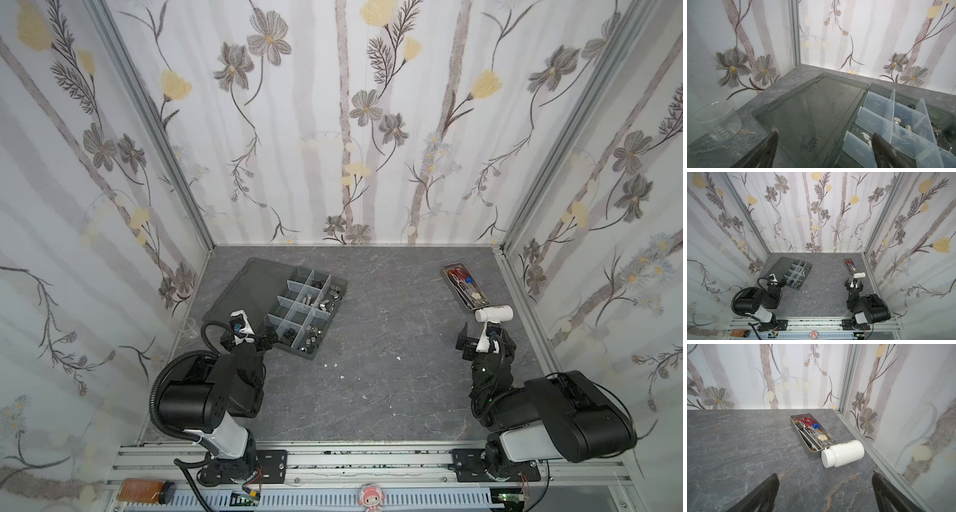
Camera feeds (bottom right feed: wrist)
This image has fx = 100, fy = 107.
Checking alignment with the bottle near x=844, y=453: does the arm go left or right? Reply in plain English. Relative to my fingers, the bottle near x=844, y=453 is on my right.
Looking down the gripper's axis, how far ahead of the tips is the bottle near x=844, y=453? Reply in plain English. The fingertips would draw level with the bottle near x=844, y=453 after a forward move of 111 millimeters.
